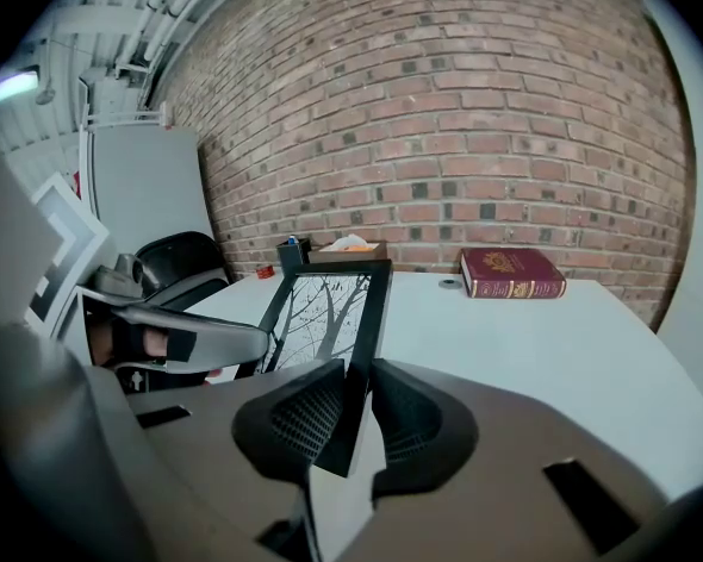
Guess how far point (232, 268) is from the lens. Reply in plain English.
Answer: I'd say 92.4 cm.
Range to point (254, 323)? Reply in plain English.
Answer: About 38.0 cm.
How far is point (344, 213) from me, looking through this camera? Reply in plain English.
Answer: Looks like 53.1 cm.
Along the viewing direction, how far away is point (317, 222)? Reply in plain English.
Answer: Somewhere near 58.3 cm.
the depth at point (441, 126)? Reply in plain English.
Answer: Its depth is about 32.1 cm.
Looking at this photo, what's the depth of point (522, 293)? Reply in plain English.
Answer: 27.5 cm, roughly.
